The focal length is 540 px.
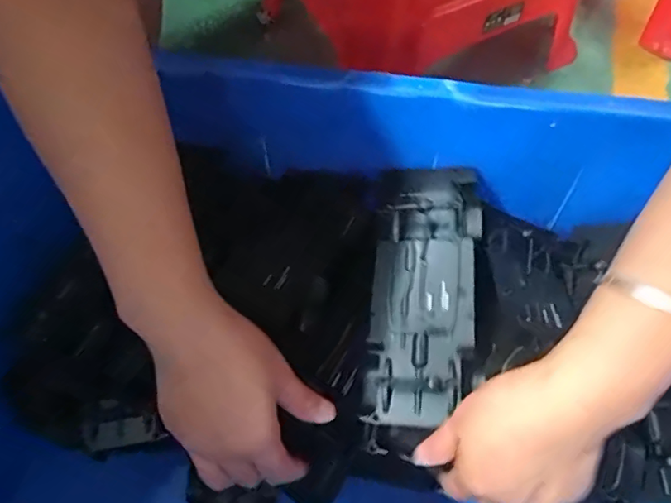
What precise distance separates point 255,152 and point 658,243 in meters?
0.305

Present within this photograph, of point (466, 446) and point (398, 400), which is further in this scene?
point (398, 400)

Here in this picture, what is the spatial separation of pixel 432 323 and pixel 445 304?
16 millimetres

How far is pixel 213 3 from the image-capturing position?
1.161 meters

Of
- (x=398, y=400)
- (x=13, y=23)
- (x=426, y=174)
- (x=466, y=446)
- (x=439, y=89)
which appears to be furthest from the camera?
(x=426, y=174)

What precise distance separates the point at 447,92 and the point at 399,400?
210 millimetres

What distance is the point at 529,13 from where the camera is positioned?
68.8cm

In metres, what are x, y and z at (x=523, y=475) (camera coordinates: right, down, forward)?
(0.095, 0.113, 0.272)

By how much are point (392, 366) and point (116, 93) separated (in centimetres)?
22.4

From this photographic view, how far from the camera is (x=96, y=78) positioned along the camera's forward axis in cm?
25.2

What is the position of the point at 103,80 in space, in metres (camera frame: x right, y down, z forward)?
(-0.110, -0.081, 0.254)

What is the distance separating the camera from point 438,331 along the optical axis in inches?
13.77

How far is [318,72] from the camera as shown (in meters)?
0.383

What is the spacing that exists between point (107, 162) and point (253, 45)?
28.06 inches

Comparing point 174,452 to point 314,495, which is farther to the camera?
point 174,452

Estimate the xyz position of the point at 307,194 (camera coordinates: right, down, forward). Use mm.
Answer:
(-23, -48, 444)

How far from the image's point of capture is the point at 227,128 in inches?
17.14

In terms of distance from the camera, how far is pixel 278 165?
0.444 metres

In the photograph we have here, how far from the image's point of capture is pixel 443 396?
1.072 ft

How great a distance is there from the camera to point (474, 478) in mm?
287

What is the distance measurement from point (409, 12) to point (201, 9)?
2.259ft

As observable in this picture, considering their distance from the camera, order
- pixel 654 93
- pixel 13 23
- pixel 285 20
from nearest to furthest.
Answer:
pixel 13 23, pixel 654 93, pixel 285 20

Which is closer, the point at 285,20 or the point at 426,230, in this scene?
the point at 426,230
